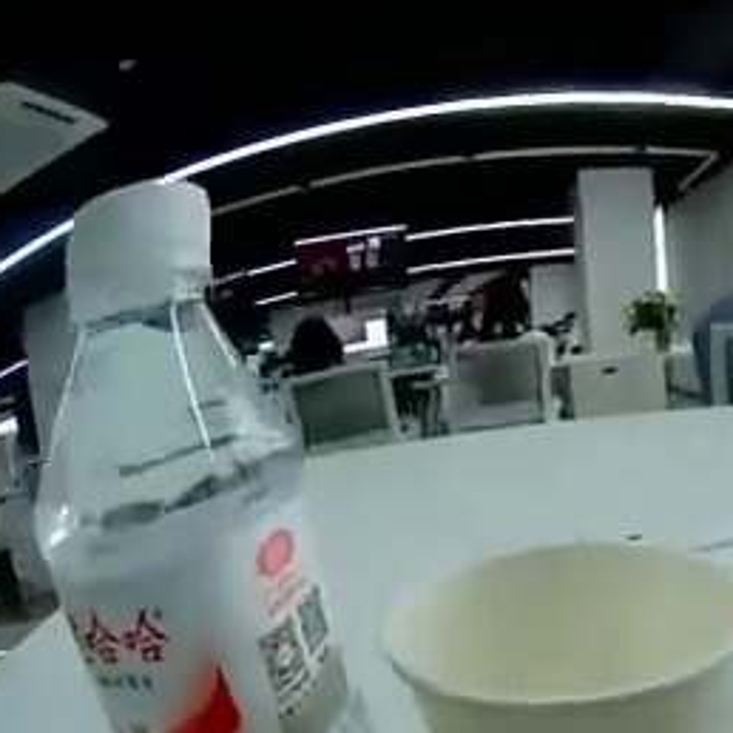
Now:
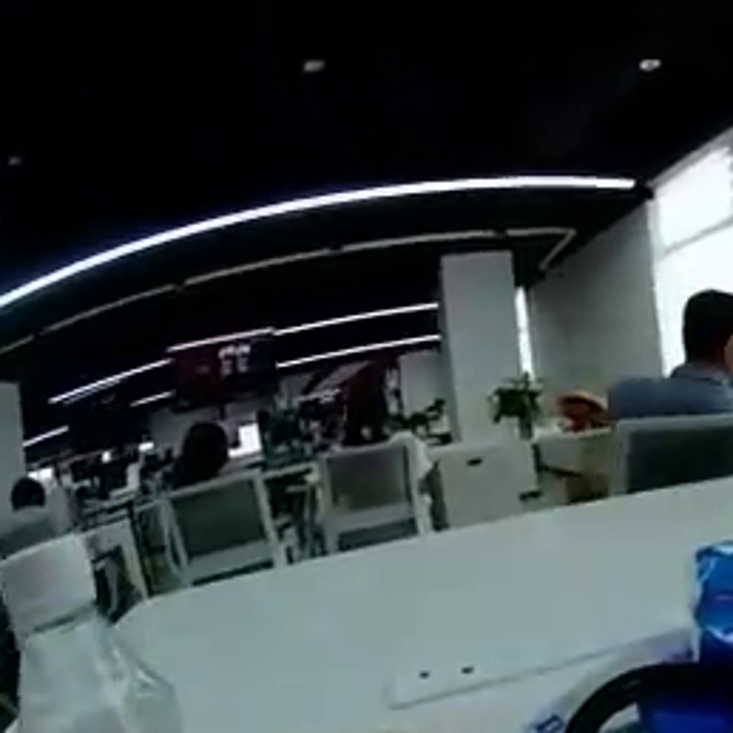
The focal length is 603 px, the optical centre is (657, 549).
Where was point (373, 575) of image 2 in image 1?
[506, 454]
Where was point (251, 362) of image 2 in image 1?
[381, 257]
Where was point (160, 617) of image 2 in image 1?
hidden
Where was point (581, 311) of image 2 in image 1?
[720, 234]
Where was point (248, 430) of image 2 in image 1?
[376, 324]
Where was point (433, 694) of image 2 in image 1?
hidden
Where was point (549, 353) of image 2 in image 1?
[686, 274]
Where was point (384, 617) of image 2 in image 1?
[530, 486]
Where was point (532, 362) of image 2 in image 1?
[668, 281]
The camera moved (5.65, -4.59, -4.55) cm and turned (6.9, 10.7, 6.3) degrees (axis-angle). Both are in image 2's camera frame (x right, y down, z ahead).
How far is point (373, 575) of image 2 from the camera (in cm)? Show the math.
Match in image 1: (506, 454)
Lens distortion: too large to triangulate
Depth ≈ 75.7 cm
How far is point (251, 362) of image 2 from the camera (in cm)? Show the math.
Match in image 1: (381, 257)
Lens distortion: too large to triangulate
Depth ≈ 324.9 cm
